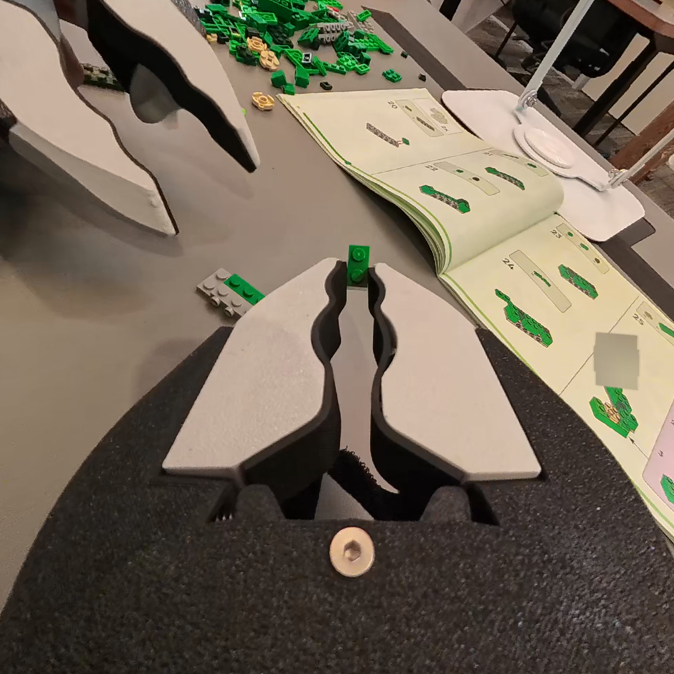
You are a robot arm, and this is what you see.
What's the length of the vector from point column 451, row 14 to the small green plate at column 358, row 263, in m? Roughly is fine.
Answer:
Roughly 2.53 metres
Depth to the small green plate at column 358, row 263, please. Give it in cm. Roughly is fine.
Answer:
Roughly 14 centimetres
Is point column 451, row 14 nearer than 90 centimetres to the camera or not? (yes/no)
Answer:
No
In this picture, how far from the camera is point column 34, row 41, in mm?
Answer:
Roughly 117 millimetres
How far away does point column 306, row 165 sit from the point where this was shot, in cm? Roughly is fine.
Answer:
Roughly 24 centimetres
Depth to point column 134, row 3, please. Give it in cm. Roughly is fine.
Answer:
Roughly 14 centimetres
